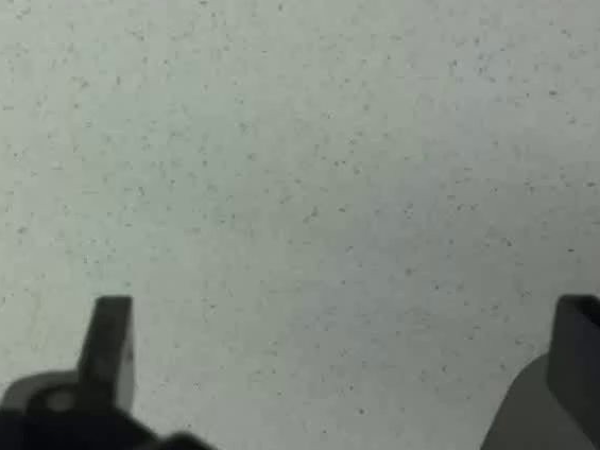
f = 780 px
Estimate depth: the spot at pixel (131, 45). 34.2 cm
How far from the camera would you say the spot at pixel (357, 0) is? 34.0 cm
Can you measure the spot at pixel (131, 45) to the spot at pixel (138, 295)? 12.5 cm
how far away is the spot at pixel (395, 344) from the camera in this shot 40.0 cm
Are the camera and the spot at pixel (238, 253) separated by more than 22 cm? Yes
